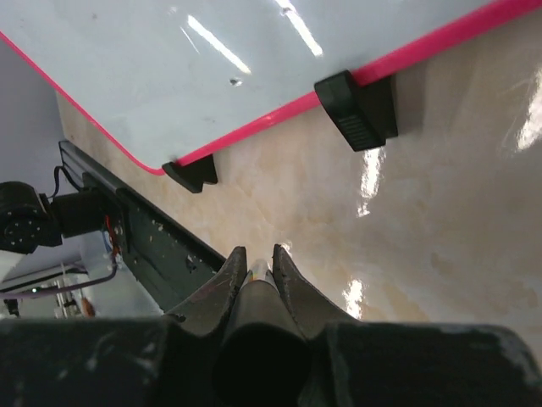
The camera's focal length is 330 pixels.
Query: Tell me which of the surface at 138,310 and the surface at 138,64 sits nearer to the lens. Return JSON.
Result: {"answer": "surface at 138,64"}
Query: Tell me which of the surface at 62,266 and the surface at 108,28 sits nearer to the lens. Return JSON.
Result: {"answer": "surface at 108,28"}
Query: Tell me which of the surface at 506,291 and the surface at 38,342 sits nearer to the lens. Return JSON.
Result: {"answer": "surface at 38,342"}
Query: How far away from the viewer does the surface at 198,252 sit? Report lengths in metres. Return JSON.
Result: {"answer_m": 0.297}
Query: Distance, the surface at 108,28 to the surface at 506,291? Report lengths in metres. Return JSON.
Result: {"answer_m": 0.202}
